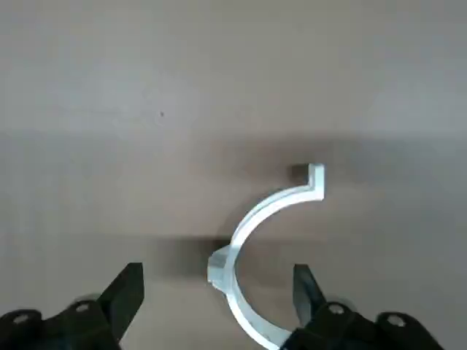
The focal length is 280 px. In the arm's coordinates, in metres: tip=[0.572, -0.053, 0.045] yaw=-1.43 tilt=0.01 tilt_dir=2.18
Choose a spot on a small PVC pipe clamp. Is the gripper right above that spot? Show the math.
Small PVC pipe clamp: at (270, 335)
Going straight down, the gripper lands at: (224, 242)
Error right in the image ≈ 0.032 m
Error up in the image ≈ -0.063 m
Image right, in the arm's axes = (cos(yaw), sin(yaw)) = (cos(-1.43), sin(-1.43)) = (0.140, -0.990)
Image up, in the arm's axes = (-sin(yaw), cos(yaw)) = (0.990, 0.140)
Move = error right * image right + error up * image up = 0.032 * (0.140, -0.990) + (-0.063) * (0.990, 0.140) = (-0.058, -0.041) m
Target = tip + move = (0.572, -0.053) + (-0.058, -0.041) = (0.514, -0.094) m
Distance to move = sqrt((-0.058)^2 + (-0.041)^2) = 0.071 m
Lined up (within 0.02 m)? 0.071 >= 0.02, so no
